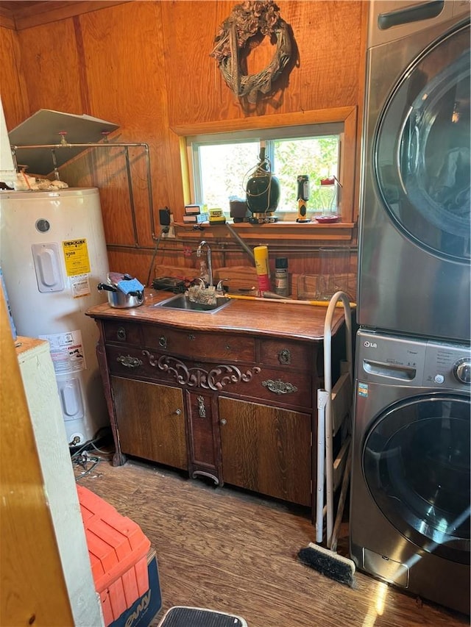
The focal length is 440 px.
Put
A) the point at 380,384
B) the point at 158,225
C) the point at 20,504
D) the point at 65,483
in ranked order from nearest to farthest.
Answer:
the point at 20,504 → the point at 65,483 → the point at 380,384 → the point at 158,225

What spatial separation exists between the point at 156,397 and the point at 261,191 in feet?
3.84

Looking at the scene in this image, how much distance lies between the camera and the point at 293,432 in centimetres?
187

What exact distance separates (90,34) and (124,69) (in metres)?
0.30

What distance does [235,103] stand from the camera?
2.20 metres

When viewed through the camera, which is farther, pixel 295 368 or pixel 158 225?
pixel 158 225

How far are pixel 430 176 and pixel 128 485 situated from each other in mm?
1988

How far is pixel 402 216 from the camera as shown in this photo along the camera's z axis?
4.32 feet

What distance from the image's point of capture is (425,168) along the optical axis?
1.25m

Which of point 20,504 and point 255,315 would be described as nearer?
point 20,504

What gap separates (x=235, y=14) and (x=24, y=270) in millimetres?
1640

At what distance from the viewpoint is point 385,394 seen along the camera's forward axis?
1.45 meters

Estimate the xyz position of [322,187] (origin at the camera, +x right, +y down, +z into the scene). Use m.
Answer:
(0.44, -0.64, 2.19)

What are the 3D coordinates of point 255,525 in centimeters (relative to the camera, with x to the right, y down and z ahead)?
(9, 96, 197)

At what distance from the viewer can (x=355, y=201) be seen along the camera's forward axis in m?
2.07

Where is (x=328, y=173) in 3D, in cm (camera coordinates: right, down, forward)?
(46, -70, 218)

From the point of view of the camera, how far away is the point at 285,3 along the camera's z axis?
1964mm

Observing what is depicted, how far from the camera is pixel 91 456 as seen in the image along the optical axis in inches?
99.3

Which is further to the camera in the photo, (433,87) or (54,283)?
(54,283)

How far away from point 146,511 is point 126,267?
1.48 metres

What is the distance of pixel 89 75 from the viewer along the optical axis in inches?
101

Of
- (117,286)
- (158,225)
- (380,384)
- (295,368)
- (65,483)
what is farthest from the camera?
(158,225)

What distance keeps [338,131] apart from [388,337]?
1.16 metres
